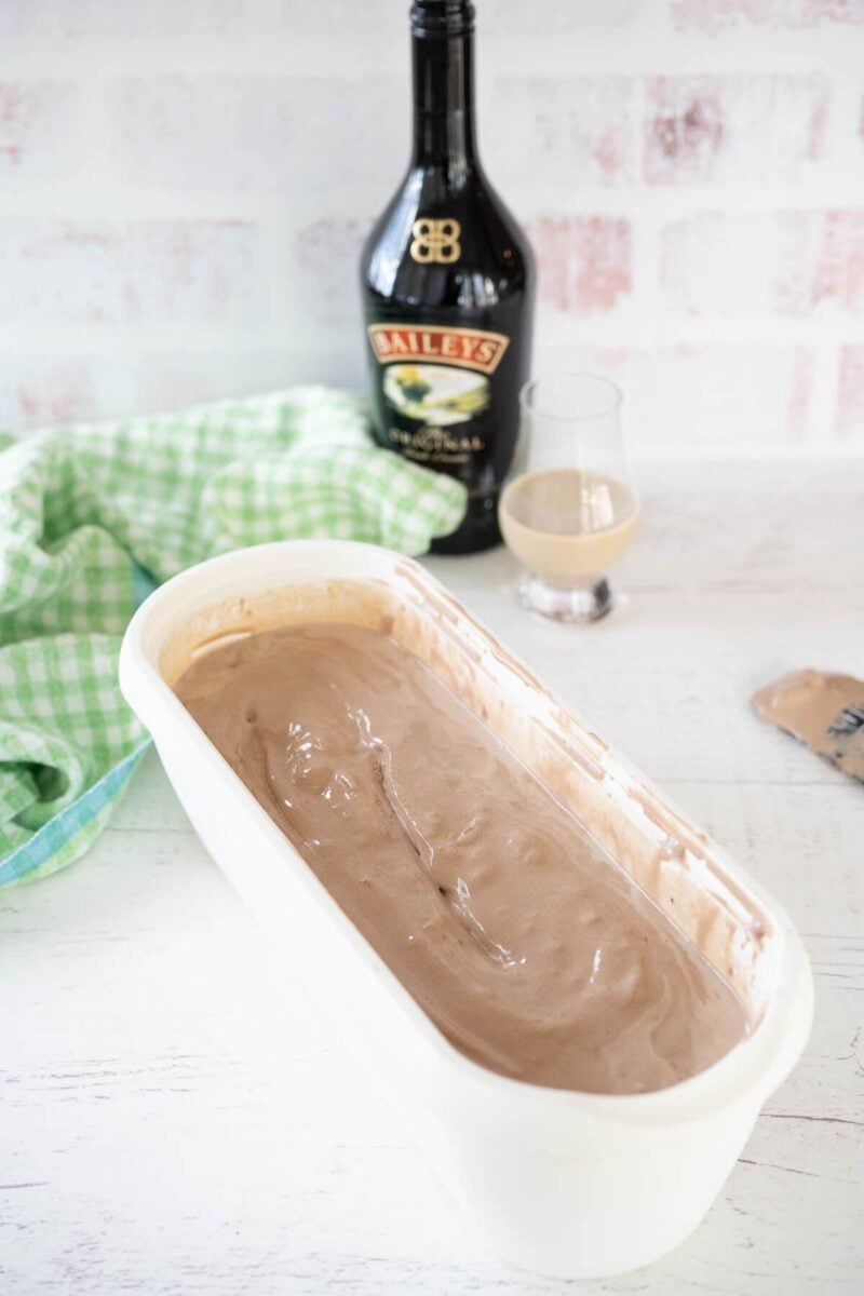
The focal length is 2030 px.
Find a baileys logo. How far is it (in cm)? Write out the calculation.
Location: (437, 345)
Opposite edges: (369, 338), (504, 351)
Apparent size = sqrt((504 - 369)^2 + (351 - 338)^2) = 136 px
True size: about 6.1 cm
Distance = focal length * true size / apparent size = 2030 * 6.1 / 136 = 91.1 cm
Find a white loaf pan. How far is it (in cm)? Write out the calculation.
Location: (442, 1095)
Opposite edges: (214, 562), (701, 1214)
Apparent size = sqrt((701 - 214)^2 + (1214 - 562)^2) = 814 px
True size: about 27.1 cm
Distance = focal length * true size / apparent size = 2030 * 27.1 / 814 = 67.6 cm
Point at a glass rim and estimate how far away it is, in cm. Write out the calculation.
Location: (571, 416)
Opposite edges: (520, 397), (623, 395)
Apparent size = sqrt((623 - 520)^2 + (397 - 395)^2) = 103 px
True size: about 4.7 cm
Distance = focal length * true size / apparent size = 2030 * 4.7 / 103 = 92.6 cm
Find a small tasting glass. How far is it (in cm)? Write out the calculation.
Location: (569, 495)
Opposite edges: (566, 620), (571, 374)
Apparent size = sqrt((571 - 566)^2 + (620 - 374)^2) = 246 px
True size: about 11.0 cm
Distance = focal length * true size / apparent size = 2030 * 11.0 / 246 = 90.8 cm
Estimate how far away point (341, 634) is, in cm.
83.7
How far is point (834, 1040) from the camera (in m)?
0.74
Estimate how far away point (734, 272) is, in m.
0.99
